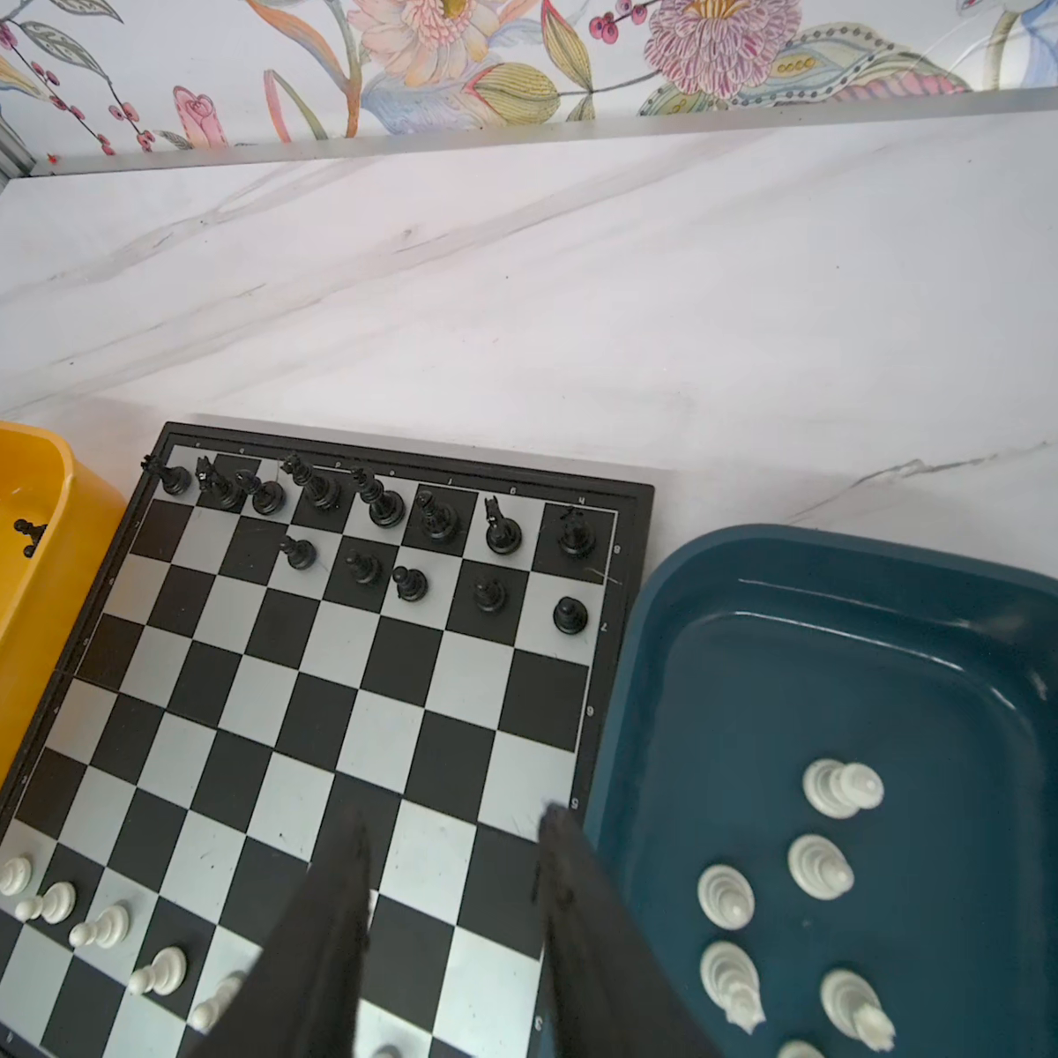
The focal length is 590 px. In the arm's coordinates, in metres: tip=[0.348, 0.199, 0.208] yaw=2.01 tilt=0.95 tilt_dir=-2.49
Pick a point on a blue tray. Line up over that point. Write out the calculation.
Blue tray: at (1042, 923)
Spot straight below the gripper: (565, 819)
Gap right in the image: about 0.162 m
Gap up in the image: about -0.032 m
Image right, in the arm's axes = (cos(yaw), sin(yaw)) = (cos(2.01), sin(2.01)) = (-0.425, 0.905)
Image up, in the arm's axes = (-sin(yaw), cos(yaw)) = (-0.905, -0.425)
Move = gap right * image right + gap up * image up = 0.162 * (-0.425, 0.905) + (-0.032) * (-0.905, -0.425) = (-0.040, 0.160) m
Target = tip + move = (0.348, 0.199) + (-0.040, 0.160) = (0.308, 0.359) m
Distance to move = sqrt((-0.040)^2 + 0.160^2) = 0.165 m
Lined up already (within 0.02 m)? 0.165 >= 0.02, so no
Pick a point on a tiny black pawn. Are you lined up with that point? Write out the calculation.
Tiny black pawn: at (571, 611)
Spot straight below the gripper: (565, 819)
Gap right in the image: about 0.014 m
Gap up in the image: about 0.076 m
Image right, in the arm's axes = (cos(yaw), sin(yaw)) = (cos(2.01), sin(2.01)) = (-0.425, 0.905)
Image up, in the arm's axes = (-sin(yaw), cos(yaw)) = (-0.905, -0.425)
Move = gap right * image right + gap up * image up = 0.014 * (-0.425, 0.905) + 0.076 * (-0.905, -0.425) = (-0.075, -0.020) m
Target = tip + move = (0.348, 0.199) + (-0.075, -0.020) = (0.273, 0.179) m
Distance to move = sqrt((-0.075)^2 + (-0.020)^2) = 0.078 m
Lined up (within 0.02 m)? 0.078 >= 0.02, so no
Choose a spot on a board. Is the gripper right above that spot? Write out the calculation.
Board: at (260, 696)
Spot straight below the gripper: (565, 819)
Gap right in the image: about -0.149 m
Gap up in the image: about 0.055 m
Image right, in the arm's axes = (cos(yaw), sin(yaw)) = (cos(2.01), sin(2.01)) = (-0.425, 0.905)
Image up, in the arm's axes = (-sin(yaw), cos(yaw)) = (-0.905, -0.425)
Move = gap right * image right + gap up * image up = -0.149 * (-0.425, 0.905) + 0.055 * (-0.905, -0.425) = (0.014, -0.158) m
Target = tip + move = (0.348, 0.199) + (0.014, -0.158) = (0.362, 0.041) m
Distance to move = sqrt(0.014^2 + (-0.158)^2) = 0.159 m
Lined up (within 0.02 m)? 0.159 >= 0.02, so no
